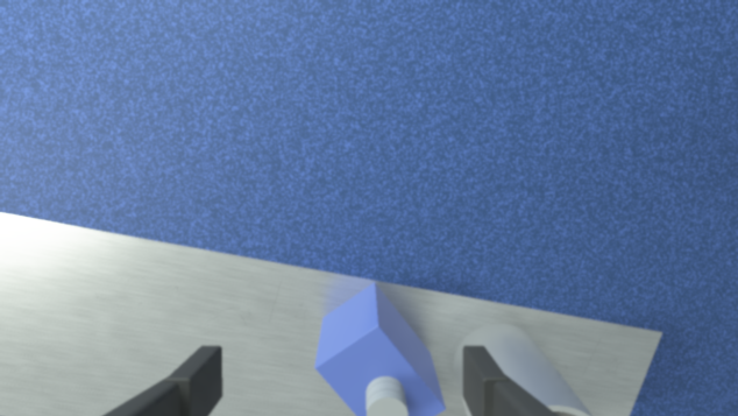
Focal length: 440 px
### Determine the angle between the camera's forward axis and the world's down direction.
14°

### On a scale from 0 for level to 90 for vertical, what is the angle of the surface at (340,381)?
0°

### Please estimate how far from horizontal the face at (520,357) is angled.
89°

